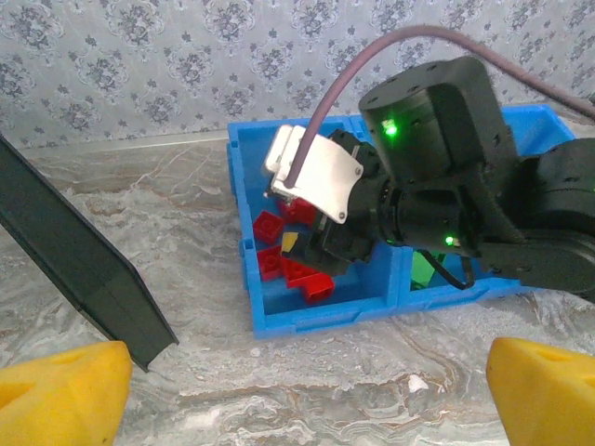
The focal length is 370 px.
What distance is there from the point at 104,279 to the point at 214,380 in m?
0.187

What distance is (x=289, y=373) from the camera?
39.0cm

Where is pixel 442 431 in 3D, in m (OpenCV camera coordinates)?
(0.145, 0.215, 0.372)

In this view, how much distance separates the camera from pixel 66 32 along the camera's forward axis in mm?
440

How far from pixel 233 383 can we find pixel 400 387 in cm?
17.9

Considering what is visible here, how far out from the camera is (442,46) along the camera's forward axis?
23.14 inches

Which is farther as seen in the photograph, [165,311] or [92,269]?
[165,311]

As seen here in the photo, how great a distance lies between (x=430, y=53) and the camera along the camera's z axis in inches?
23.36

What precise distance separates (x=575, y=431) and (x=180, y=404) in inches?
14.72

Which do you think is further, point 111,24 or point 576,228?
point 111,24

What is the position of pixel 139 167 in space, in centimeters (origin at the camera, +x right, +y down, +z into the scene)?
(-23.7, -8.2, 53.2)

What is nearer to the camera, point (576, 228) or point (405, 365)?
point (576, 228)

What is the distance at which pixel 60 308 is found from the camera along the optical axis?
406 millimetres

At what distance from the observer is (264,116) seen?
2.016 ft

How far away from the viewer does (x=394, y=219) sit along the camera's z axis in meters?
0.262

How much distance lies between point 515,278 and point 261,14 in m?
0.446

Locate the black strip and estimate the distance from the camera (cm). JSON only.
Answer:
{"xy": [84, 269], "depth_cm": 24.9}

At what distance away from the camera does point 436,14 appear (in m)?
0.539

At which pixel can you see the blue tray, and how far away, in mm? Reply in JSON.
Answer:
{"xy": [316, 316], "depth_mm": 371}
